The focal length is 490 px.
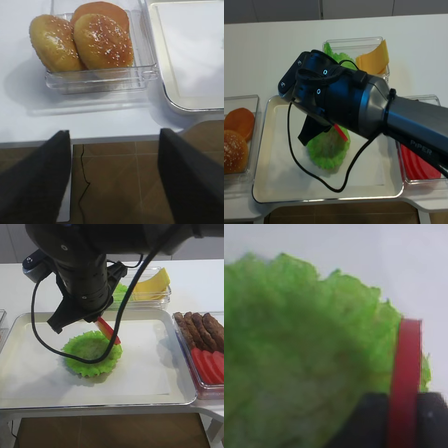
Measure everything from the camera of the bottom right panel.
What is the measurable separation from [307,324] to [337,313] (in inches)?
0.50

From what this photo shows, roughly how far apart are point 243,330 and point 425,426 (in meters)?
0.106

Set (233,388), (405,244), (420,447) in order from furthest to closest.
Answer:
(405,244)
(233,388)
(420,447)

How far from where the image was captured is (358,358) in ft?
0.649

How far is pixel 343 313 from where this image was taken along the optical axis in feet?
0.639

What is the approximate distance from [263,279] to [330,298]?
0.026 metres

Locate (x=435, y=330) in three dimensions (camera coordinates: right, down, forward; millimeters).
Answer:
(47, -3, 230)

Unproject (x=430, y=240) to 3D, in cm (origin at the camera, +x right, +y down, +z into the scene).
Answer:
(4.5, -4.6, 23.1)

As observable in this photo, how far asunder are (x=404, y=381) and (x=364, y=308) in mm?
77

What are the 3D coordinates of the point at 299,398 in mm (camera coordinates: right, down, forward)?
(-14, 24, 193)

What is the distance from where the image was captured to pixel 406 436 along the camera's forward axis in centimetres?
11.2

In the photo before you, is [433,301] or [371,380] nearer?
[371,380]

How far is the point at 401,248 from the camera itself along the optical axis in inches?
8.93

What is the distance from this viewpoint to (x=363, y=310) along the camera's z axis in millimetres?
196

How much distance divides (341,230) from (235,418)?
9.2cm

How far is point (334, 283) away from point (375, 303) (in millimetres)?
18

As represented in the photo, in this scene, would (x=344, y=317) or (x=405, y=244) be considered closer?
(x=344, y=317)

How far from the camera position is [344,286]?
194 mm

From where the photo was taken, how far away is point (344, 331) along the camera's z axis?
196mm

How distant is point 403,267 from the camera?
227 millimetres

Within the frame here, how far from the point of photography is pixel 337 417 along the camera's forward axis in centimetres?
19.6

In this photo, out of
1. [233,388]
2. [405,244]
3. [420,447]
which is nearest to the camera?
[420,447]

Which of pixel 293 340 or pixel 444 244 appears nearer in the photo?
pixel 293 340
